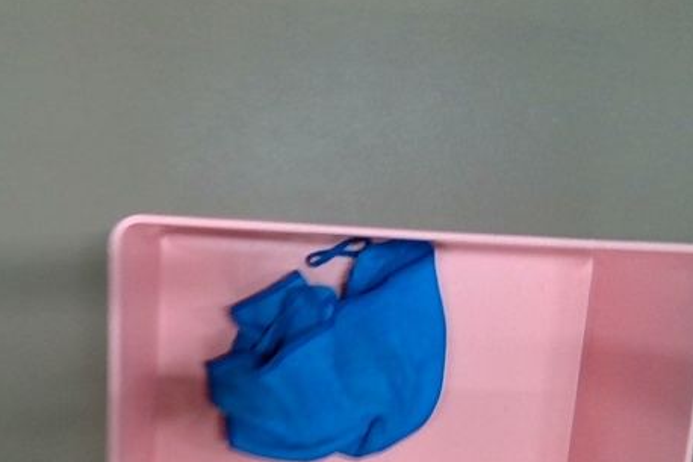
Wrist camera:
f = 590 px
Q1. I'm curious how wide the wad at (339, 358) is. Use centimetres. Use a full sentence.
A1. The wad at (339, 358) has a width of 16.1 centimetres.

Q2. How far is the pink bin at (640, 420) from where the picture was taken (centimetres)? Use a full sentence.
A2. The range from the camera to the pink bin at (640, 420) is 36.0 centimetres.

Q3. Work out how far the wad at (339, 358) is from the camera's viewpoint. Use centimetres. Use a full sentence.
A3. From the viewpoint of this photo, the wad at (339, 358) is 37.3 centimetres away.

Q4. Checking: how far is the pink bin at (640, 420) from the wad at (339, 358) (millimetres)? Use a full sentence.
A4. Between the pink bin at (640, 420) and the wad at (339, 358), the distance is 190 millimetres.

